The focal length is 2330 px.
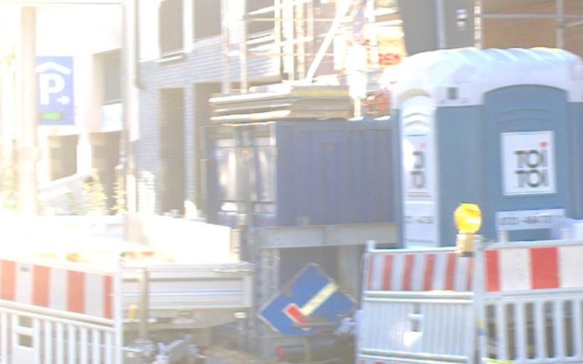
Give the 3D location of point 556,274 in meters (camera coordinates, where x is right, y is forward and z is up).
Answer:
(1.62, 14.22, -0.56)

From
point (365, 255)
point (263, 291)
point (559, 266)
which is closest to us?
point (559, 266)

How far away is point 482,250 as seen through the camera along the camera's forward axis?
15.8 metres

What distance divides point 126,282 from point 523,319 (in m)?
2.43

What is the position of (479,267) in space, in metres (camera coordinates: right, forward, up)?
(1.21, 15.02, -0.55)

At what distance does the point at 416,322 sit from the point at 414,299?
166 millimetres

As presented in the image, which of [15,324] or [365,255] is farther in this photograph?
[365,255]

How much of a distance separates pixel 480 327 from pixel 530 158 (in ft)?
5.29

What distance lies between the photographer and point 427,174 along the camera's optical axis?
16603 mm

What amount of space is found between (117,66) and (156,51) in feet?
11.1

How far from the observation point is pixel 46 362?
14.5 metres

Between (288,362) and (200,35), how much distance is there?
70.1ft

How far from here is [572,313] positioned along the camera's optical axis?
14911 mm

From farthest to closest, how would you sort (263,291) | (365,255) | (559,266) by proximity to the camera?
(365,255) > (263,291) > (559,266)

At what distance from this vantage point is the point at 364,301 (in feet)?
59.0

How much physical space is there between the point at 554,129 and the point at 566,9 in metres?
8.83

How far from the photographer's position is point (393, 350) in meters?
16.5

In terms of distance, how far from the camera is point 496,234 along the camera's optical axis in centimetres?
1491

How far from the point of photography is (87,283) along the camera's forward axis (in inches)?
554

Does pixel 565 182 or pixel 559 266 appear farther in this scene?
pixel 565 182

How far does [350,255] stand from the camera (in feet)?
59.7

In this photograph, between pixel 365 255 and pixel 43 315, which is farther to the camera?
pixel 365 255

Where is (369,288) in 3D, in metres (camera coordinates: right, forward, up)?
(0.61, 18.19, -0.83)
